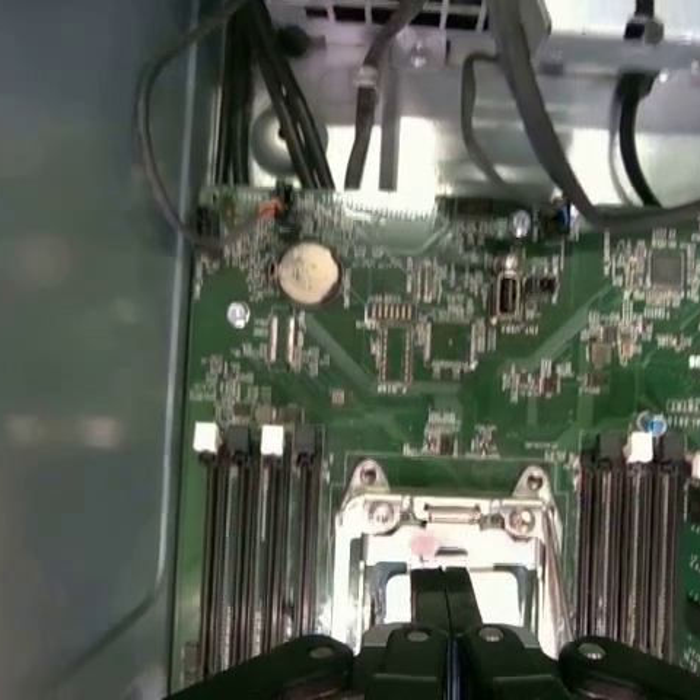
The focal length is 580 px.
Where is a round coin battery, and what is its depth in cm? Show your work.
Position in the image: (306, 273)
Endpoints: (286, 250), (331, 295)
Apparent size = sqrt((331 - 286)^2 + (295 - 250)^2) = 64 px
Physical size ≈ 2.1 cm
Depth = focal length * physical size / apparent size = 580 * 2.1 / 64 = 19.0 cm
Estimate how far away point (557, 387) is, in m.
0.197
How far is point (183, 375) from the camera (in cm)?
19.3
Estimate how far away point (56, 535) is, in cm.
12.7
